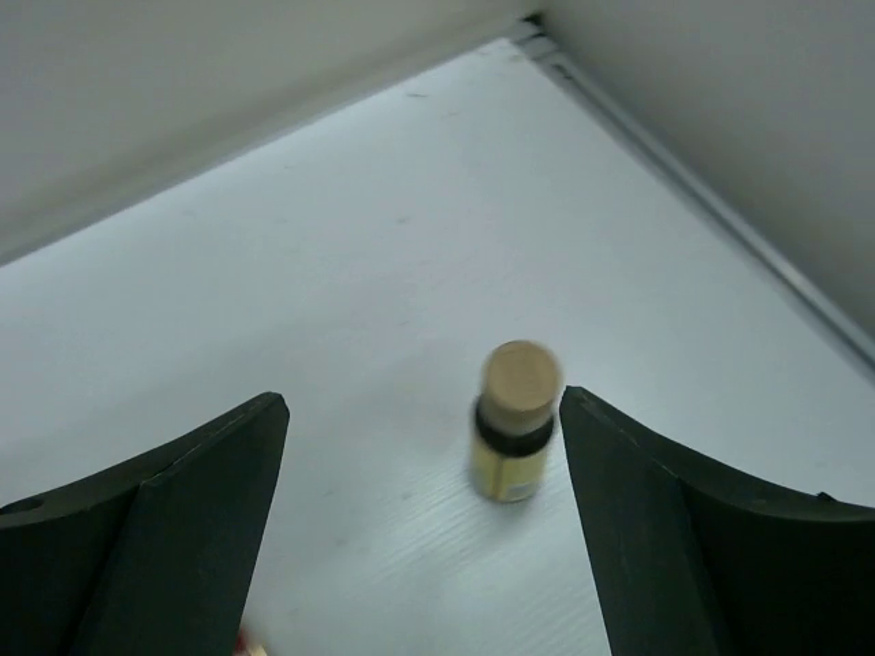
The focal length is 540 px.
| fingertip-to-tan cap at (518, 422) lateral offset | Right: 0.03 metres. |
| the tan cap at (518, 422) forward separation from the gripper tips along the tool axis | 0.02 metres. |
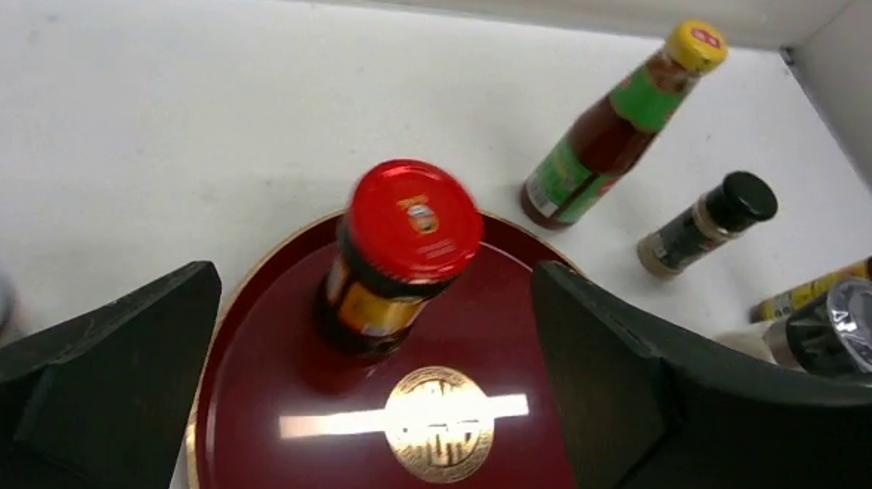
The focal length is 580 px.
| fingertip-to-round red tray at (277, 477) lateral offset | Left: 0.06 metres. |
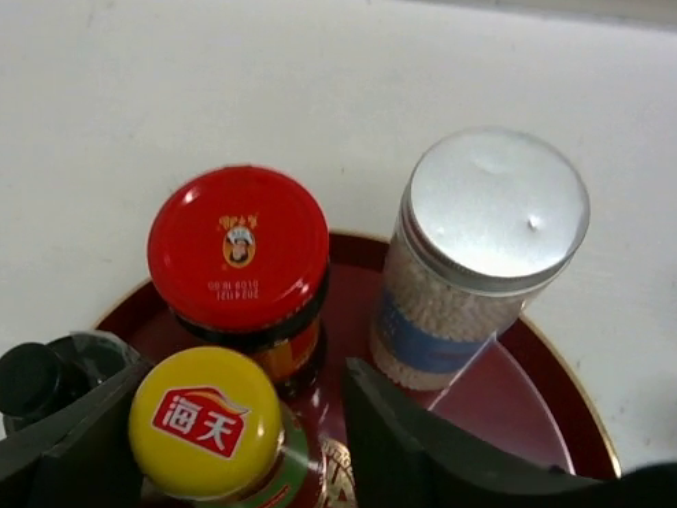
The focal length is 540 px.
| fingertip-to-silver-cap jar at (495, 215) lateral offset | Right: 0.08 metres. |
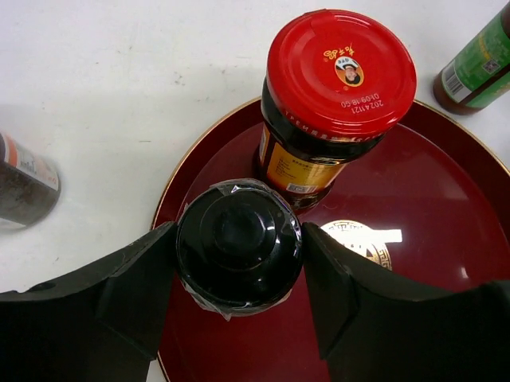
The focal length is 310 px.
| fingertip-to-red jar at (339, 76) lateral offset | Right: 0.04 metres. |
